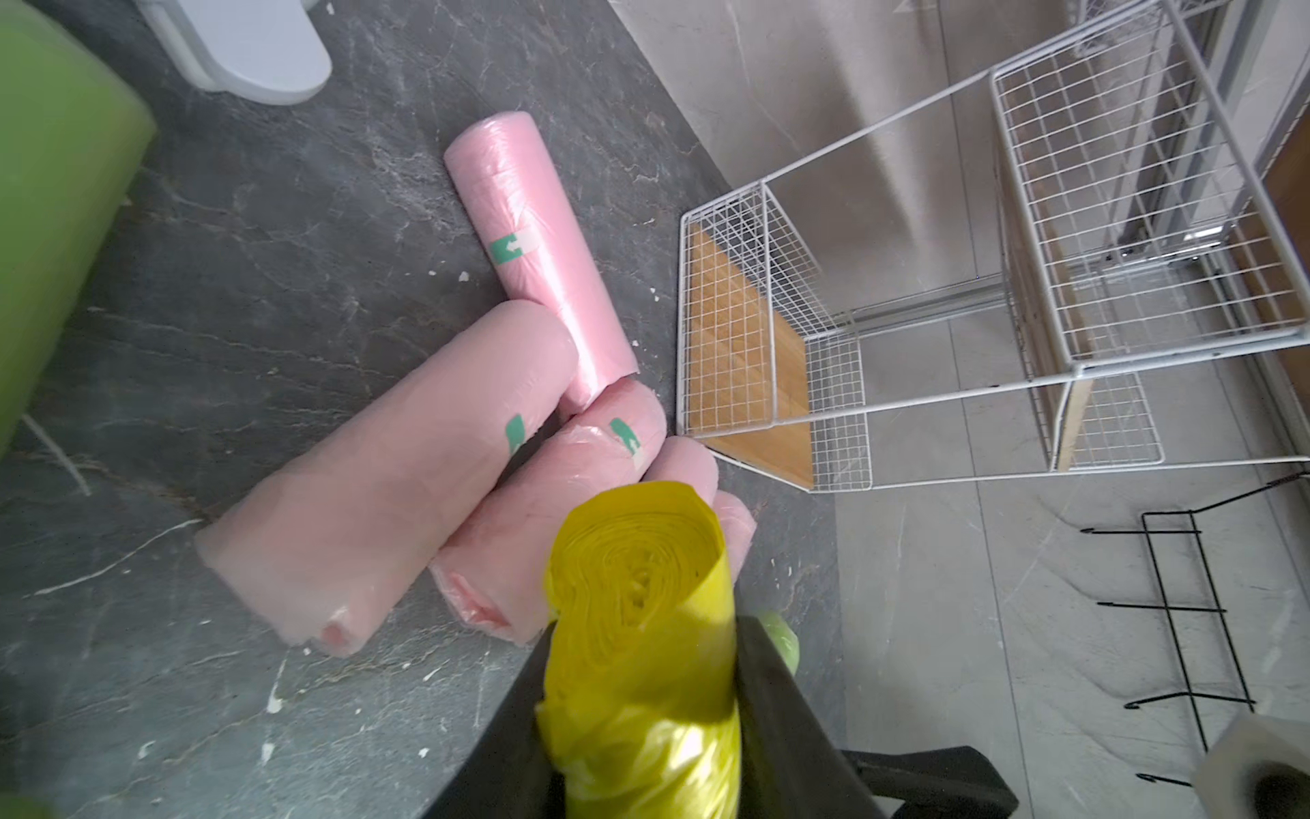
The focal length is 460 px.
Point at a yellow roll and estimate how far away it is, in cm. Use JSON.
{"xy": [638, 723], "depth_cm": 6.7}
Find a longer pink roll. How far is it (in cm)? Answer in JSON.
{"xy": [488, 567], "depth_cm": 17.1}
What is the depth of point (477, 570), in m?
0.169
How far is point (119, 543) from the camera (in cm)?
12.6
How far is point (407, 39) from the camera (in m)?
0.222
